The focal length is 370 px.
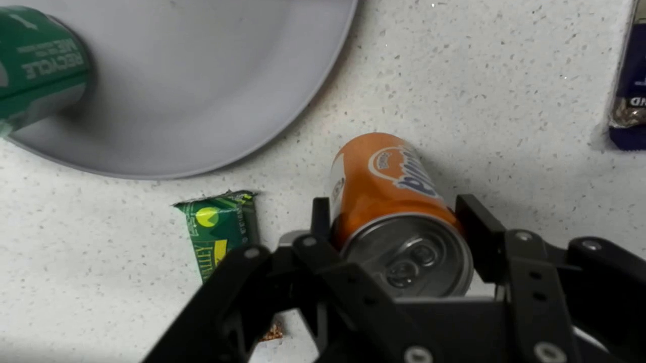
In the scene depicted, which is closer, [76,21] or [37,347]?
[76,21]

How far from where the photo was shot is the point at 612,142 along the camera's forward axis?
0.769 feet

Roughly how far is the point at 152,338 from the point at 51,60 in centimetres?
23.2

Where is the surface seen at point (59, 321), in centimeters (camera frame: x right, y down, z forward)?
(-22.0, 11.9, 30.3)

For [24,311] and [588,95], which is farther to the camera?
[24,311]

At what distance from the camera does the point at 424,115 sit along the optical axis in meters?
0.229

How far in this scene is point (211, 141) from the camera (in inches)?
8.98

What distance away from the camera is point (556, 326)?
0.075m

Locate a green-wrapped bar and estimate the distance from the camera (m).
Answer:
(217, 232), 0.241 m

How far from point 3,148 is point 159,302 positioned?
0.499 ft

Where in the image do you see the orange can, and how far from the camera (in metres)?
(386,177), 0.165 metres

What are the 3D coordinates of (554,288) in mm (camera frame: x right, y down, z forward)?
(54, 26, 87)

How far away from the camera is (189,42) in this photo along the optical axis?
210mm

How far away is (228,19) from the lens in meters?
0.205

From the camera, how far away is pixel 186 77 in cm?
21.8

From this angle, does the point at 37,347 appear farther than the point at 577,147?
Yes

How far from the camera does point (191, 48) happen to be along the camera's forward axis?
211 millimetres

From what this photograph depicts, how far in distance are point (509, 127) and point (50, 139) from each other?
0.285m
